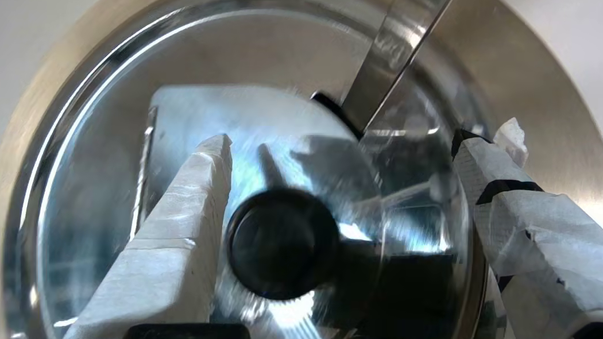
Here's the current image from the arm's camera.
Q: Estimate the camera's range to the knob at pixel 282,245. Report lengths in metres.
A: I'd say 0.098 metres.
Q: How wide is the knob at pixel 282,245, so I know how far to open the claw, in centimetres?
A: About 3.1 centimetres.
